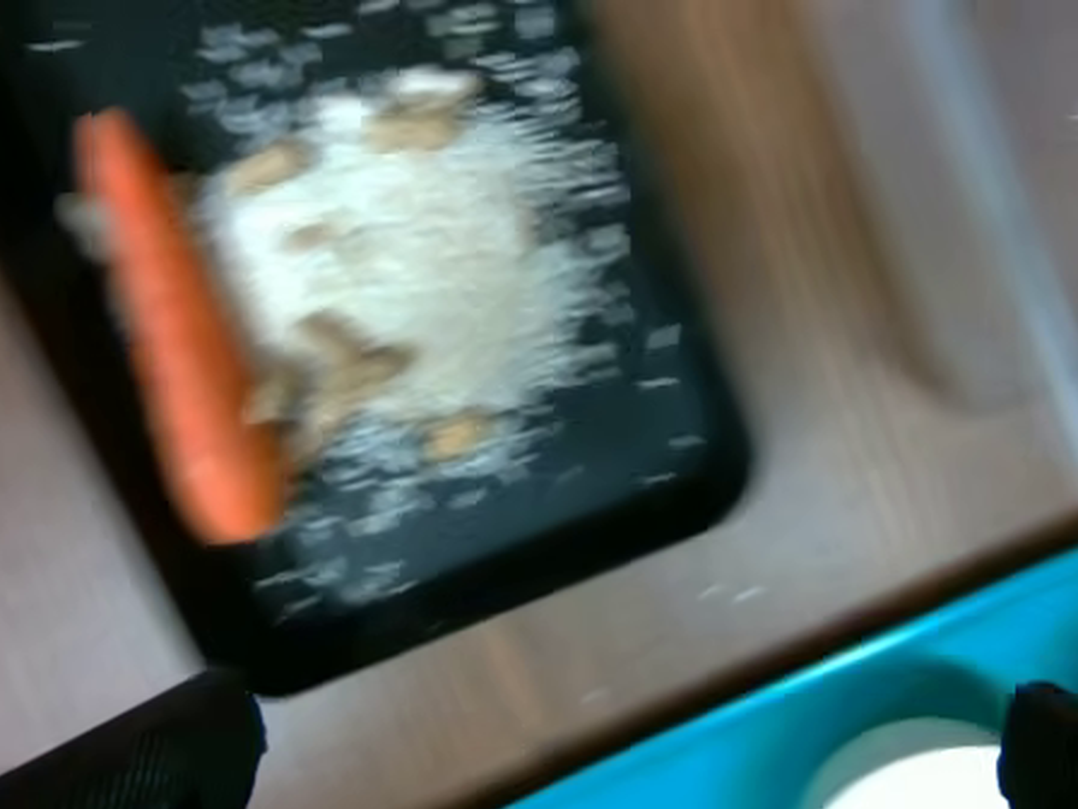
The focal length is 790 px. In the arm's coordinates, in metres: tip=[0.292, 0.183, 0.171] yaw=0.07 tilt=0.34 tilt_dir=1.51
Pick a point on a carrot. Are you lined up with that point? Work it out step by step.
Carrot: at (176, 362)
Going straight down, the gripper lands at: (606, 472)
Offset right in the picture: about -0.131 m
Offset up in the picture: about 0.037 m
Picture right, in the arm's axes = (cos(yaw), sin(yaw)) = (cos(0.07), sin(0.07)) = (0.998, 0.070)
Picture up, in the arm's axes = (-sin(yaw), cos(yaw)) = (-0.070, 0.998)
Move = offset right * picture right + offset up * picture up = -0.131 * (0.998, 0.070) + 0.037 * (-0.070, 0.998) = (-0.133, 0.028) m
Goal = tip + move = (0.292, 0.183) + (-0.133, 0.028) = (0.159, 0.211) m
Length of the move = sqrt((-0.133)^2 + 0.028^2) = 0.136 m
Lined up (within 0.02 m)? 0.136 >= 0.02, so no
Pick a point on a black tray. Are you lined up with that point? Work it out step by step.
Black tray: at (655, 482)
Going straight down, the gripper lands at: (606, 472)
Offset right in the picture: about 0.017 m
Offset up in the picture: about -0.003 m
Picture right, in the arm's axes = (cos(yaw), sin(yaw)) = (cos(0.07), sin(0.07)) = (0.998, 0.070)
Picture up, in the arm's axes = (-sin(yaw), cos(yaw)) = (-0.070, 0.998)
Move = offset right * picture right + offset up * picture up = 0.017 * (0.998, 0.070) + (-0.003) * (-0.070, 0.998) = (0.017, -0.002) m
Goal = tip + move = (0.292, 0.183) + (0.017, -0.002) = (0.309, 0.181) m
Length of the move = sqrt(0.017^2 + (-0.002)^2) = 0.017 m
Lined up (within 0.02 m)? 0.017 < 0.02, so yes
